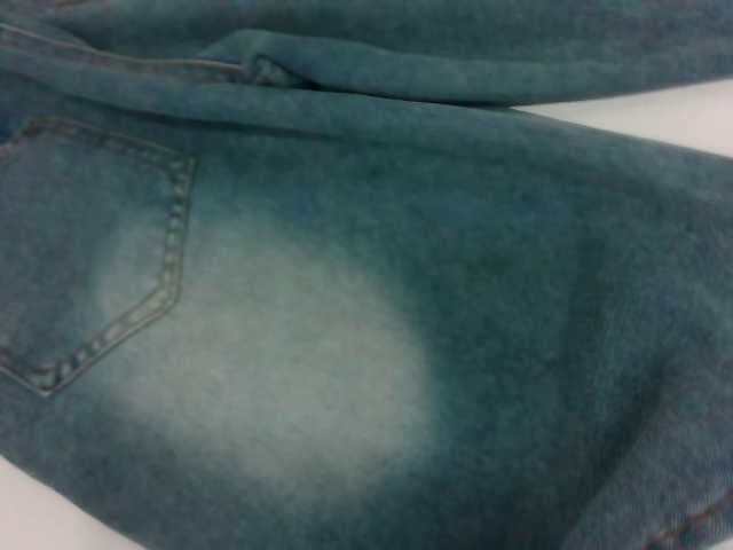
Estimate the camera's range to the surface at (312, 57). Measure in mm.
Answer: 285 millimetres
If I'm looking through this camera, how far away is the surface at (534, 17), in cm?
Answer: 26.1 centimetres
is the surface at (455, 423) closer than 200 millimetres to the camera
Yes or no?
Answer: No
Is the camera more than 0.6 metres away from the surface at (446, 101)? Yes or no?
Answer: No
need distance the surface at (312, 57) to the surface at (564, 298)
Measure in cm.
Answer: 14.0 centimetres
